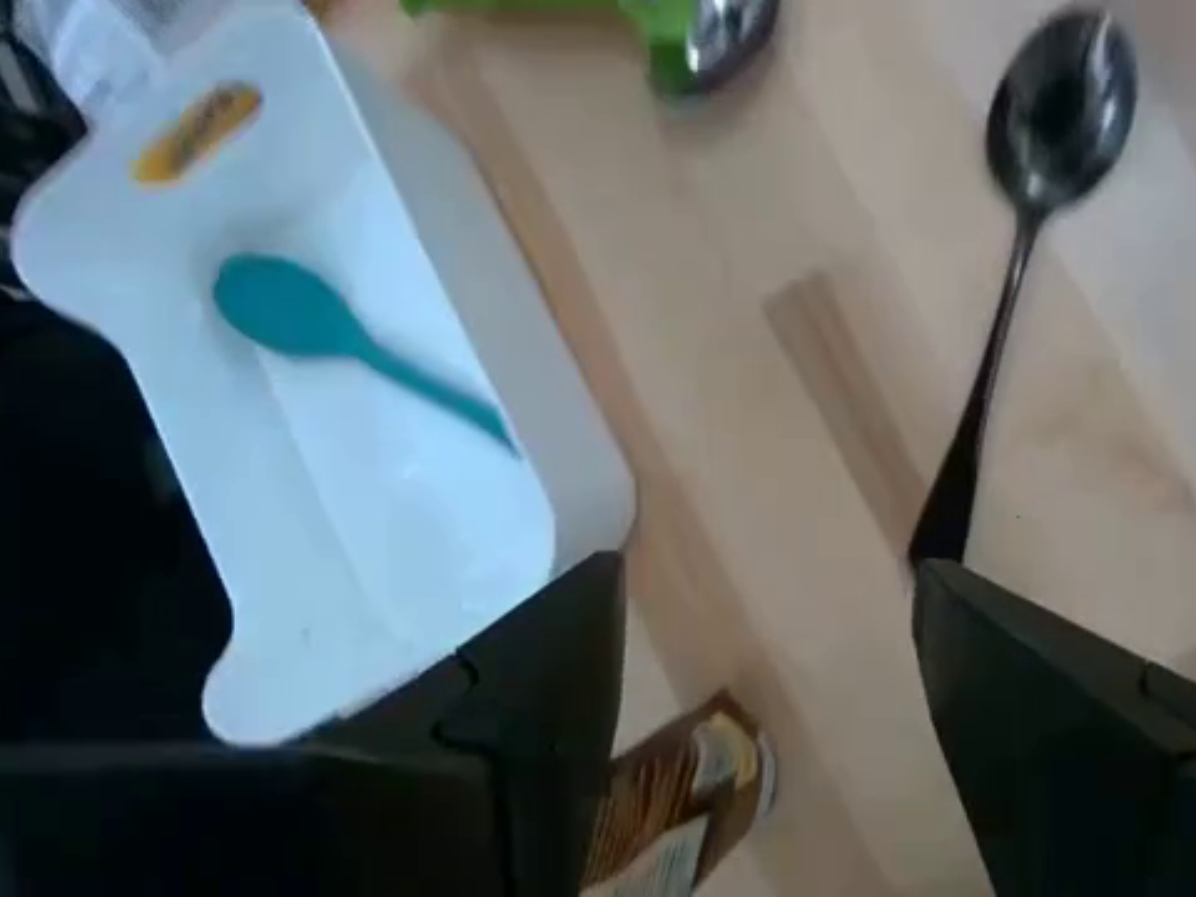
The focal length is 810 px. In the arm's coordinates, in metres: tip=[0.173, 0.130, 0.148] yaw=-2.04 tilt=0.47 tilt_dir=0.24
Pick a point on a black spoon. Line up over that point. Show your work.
Black spoon: at (1022, 227)
Going straight down, the gripper lands at: (891, 505)
Gap right in the image ≈ 0.040 m
Gap up in the image ≈ 0.087 m
Image right, in the arm's axes = (cos(yaw), sin(yaw)) = (cos(-2.04), sin(-2.04)) = (-0.452, -0.892)
Image up, in the arm's axes = (-sin(yaw), cos(yaw)) = (0.892, -0.452)
Move = gap right × image right + gap up × image up = 0.040 × (-0.452, -0.892) + 0.087 × (0.892, -0.452) = (0.060, -0.075) m
Target = tip + move = (0.173, 0.130) + (0.060, -0.075) = (0.233, 0.055) m
Length of the move = √(0.060² + (-0.075)²) = 0.096 m
Lined up before the move (within 0.02 m)? 0.096 ≥ 0.02, so no
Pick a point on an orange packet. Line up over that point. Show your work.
Orange packet: at (678, 796)
Going straight down, the gripper lands at: (891, 505)
Gap right in the image ≈ -0.051 m
Gap up in the image ≈ -0.078 m
Image right, in the arm's axes = (cos(yaw), sin(yaw)) = (cos(-2.04), sin(-2.04)) = (-0.452, -0.892)
Image up, in the arm's axes = (-sin(yaw), cos(yaw)) = (0.892, -0.452)
Move = gap right × image right + gap up × image up = -0.051 × (-0.452, -0.892) + (-0.078) × (0.892, -0.452) = (-0.047, 0.081) m
Target = tip + move = (0.173, 0.130) + (-0.047, 0.081) = (0.126, 0.211) m
Length of the move = √((-0.047)² + 0.081²) = 0.094 m
Lined up before the move (within 0.02 m)? 0.094 ≥ 0.02, so no
